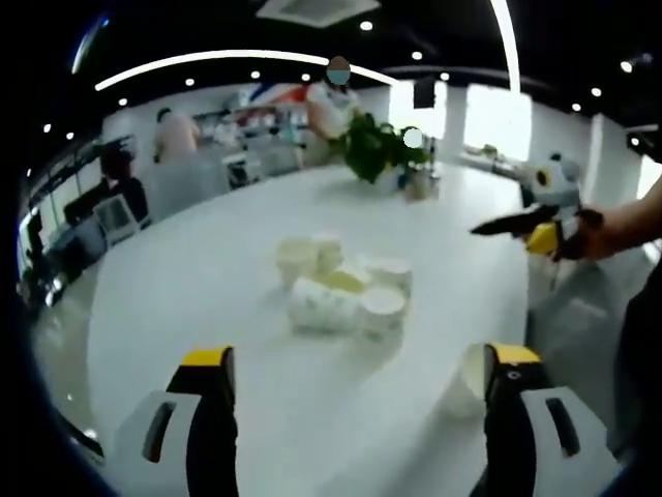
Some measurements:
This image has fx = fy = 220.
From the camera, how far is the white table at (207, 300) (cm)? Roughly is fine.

33 cm

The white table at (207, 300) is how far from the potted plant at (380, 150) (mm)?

655 mm

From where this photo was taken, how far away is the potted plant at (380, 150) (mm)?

673 mm

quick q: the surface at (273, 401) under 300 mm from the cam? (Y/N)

Y

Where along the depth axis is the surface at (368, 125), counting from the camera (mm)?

690 mm

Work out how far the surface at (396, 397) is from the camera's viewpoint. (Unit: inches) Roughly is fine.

8 in

